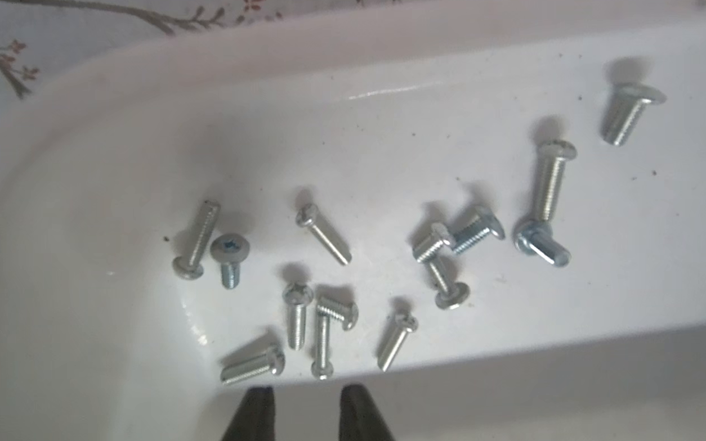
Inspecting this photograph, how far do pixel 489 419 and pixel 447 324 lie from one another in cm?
4.2

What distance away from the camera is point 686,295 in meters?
0.141

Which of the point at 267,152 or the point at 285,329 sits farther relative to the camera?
the point at 285,329

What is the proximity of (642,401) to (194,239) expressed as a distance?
0.169 meters

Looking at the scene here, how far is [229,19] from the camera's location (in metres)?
0.098

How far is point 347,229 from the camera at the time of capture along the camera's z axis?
12.0 cm

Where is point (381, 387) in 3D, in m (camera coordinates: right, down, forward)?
(0.009, 0.056, 0.143)

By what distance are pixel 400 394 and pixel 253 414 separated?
74 millimetres

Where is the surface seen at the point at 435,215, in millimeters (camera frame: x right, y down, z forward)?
(25, -2, 122)

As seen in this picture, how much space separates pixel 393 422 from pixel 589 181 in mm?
103

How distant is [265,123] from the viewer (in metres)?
0.104

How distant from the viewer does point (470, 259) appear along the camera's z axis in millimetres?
129

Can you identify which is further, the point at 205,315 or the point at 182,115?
the point at 205,315

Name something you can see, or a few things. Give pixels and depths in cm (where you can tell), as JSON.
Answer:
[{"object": "box", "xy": [326, 26]}, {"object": "screws", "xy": [324, 234], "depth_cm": 11.9}]

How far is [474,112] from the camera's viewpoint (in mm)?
111

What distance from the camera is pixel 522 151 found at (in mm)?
117

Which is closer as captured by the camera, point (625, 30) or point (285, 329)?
point (625, 30)

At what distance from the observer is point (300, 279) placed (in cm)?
12.4
